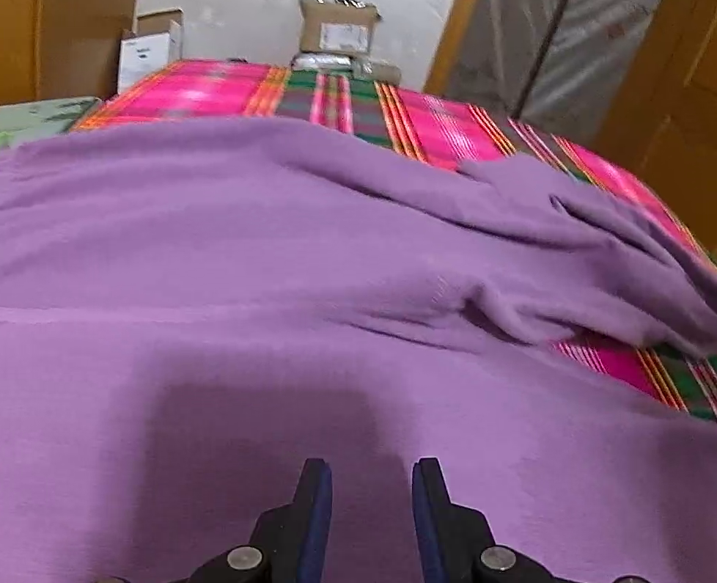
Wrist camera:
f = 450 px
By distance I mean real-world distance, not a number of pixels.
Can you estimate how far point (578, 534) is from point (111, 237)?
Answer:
24.5 centimetres
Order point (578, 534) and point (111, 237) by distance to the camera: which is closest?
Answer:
point (578, 534)
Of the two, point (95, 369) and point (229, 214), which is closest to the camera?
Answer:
point (95, 369)
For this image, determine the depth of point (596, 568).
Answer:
12.6 centimetres
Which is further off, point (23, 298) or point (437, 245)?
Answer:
point (437, 245)
